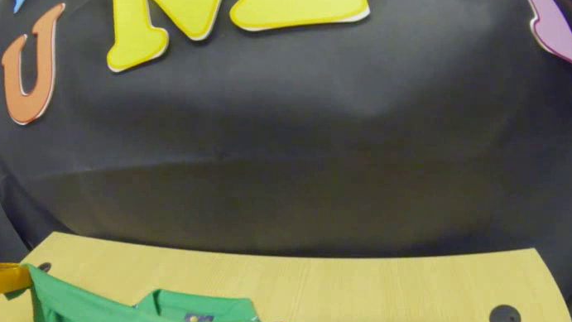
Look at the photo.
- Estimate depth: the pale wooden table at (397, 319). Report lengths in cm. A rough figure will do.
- About 24 centimeters.
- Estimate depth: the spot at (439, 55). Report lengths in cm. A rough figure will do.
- About 23 centimeters.
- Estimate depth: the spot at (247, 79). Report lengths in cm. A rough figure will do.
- About 29 centimeters.
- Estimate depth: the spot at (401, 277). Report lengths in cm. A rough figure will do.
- About 32 centimeters.
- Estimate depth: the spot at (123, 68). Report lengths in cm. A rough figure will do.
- About 31 centimeters.
